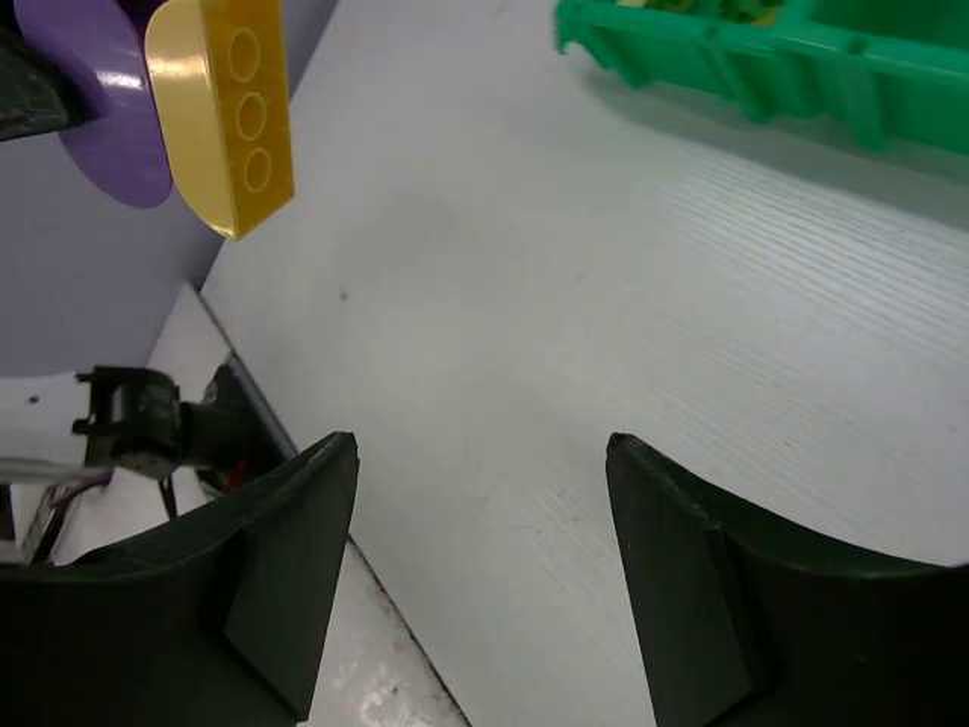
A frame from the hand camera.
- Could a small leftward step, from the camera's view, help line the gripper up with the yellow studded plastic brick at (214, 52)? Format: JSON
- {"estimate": "yes"}
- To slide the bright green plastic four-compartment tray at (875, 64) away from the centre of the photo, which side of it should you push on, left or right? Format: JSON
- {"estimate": "left"}
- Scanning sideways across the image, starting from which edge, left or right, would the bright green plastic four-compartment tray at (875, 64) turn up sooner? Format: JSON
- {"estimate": "right"}
